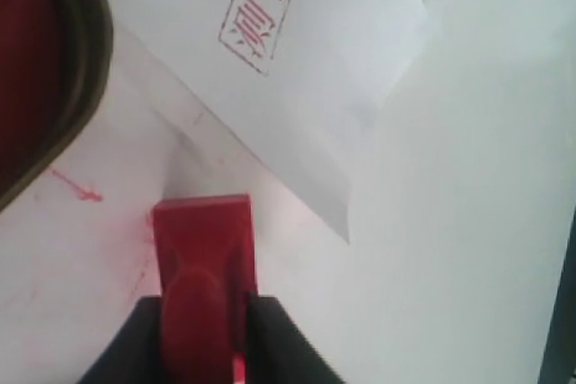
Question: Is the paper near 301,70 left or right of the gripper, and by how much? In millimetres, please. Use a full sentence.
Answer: The lateral offset of the paper near 301,70 from the gripper fingertips is 28 millimetres to the right.

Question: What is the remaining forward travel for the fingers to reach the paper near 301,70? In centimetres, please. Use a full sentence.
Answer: To be level with the paper near 301,70, the gripper must still advance 7.7 centimetres.

